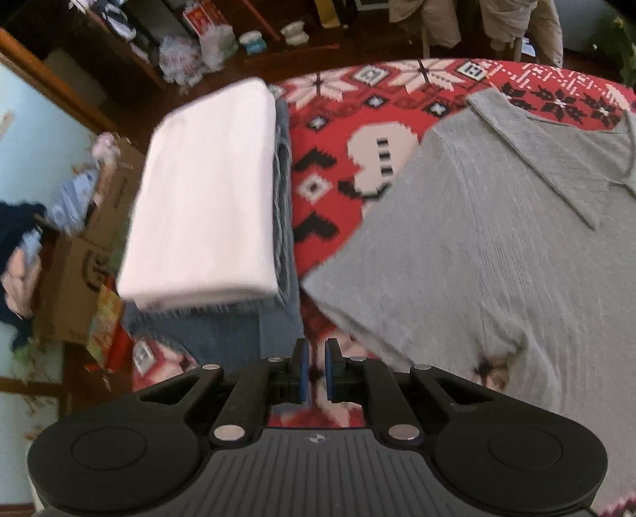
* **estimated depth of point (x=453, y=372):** 18.7 cm.
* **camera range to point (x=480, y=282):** 19.5 cm.
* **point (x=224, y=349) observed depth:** 22.9 cm.
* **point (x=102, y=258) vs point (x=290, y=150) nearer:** Point (x=290, y=150).
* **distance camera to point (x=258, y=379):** 8.5 cm.
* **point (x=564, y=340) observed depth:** 16.1 cm.
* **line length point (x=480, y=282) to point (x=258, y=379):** 18.0 cm.
